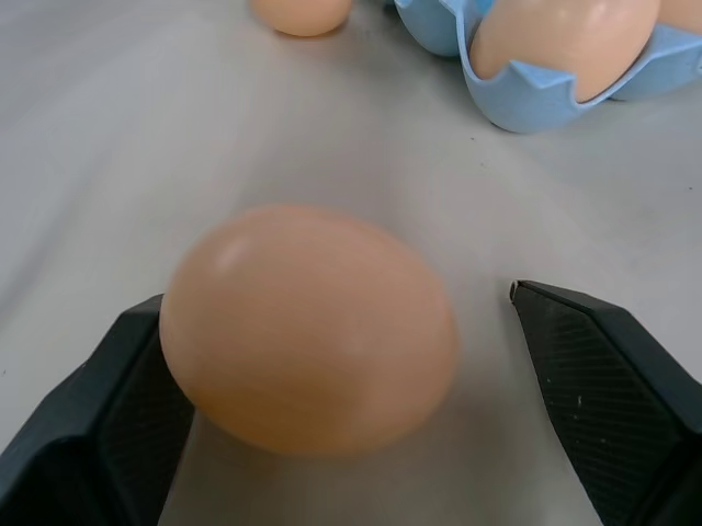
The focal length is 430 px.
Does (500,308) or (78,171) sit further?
(78,171)

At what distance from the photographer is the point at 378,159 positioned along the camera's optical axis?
0.133 meters

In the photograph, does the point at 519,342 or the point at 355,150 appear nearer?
the point at 519,342

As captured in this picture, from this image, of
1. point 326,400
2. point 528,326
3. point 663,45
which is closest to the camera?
point 326,400

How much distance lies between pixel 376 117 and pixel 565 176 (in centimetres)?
6.3

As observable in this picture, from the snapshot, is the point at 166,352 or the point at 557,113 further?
the point at 557,113

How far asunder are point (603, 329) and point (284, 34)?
16.5cm

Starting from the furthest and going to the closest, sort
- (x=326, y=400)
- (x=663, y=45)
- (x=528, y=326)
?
1. (x=663, y=45)
2. (x=528, y=326)
3. (x=326, y=400)

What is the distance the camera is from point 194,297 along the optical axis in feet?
0.217

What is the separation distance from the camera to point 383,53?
0.170 meters

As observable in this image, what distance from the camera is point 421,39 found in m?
0.157

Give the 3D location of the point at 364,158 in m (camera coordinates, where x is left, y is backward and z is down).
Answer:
(-0.006, -0.134, -0.032)

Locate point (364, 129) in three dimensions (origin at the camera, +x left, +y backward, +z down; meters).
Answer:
(-0.006, -0.142, -0.043)

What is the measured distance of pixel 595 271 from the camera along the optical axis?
111mm

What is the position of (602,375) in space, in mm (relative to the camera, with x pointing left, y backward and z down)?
(-41, -68, 18)

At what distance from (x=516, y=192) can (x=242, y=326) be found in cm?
9.6

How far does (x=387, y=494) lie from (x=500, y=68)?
115mm

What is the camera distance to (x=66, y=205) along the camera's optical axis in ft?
0.387

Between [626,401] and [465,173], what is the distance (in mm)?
83

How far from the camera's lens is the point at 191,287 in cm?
6.8

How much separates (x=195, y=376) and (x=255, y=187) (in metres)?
0.073

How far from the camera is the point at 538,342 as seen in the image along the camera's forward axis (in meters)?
0.088

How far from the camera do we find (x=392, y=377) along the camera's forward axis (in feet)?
0.204
